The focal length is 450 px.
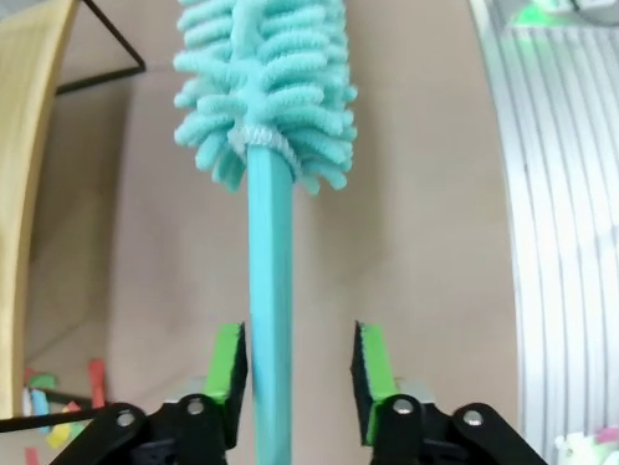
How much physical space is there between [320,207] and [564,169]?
365mm

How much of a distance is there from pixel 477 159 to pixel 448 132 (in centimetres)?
4.1

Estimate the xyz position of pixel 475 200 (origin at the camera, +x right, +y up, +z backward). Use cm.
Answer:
(16.0, 3.0, -41.5)

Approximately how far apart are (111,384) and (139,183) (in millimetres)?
224

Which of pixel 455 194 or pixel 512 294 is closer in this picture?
pixel 512 294

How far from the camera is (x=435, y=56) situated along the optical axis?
0.455 meters

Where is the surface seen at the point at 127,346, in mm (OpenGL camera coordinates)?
(-190, -120, -437)

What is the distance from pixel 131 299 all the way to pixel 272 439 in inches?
14.34

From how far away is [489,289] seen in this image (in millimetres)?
395

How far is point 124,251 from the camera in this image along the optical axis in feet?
1.515

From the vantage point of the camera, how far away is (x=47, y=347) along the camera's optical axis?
0.452 m

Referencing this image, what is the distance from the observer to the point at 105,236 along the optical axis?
1.543ft

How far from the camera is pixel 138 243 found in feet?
1.514

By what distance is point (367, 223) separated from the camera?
42.7cm

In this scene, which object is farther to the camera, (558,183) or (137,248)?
(558,183)

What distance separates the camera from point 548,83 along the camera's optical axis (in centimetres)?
58.0

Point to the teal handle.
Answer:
(271, 290)

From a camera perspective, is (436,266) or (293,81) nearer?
(293,81)
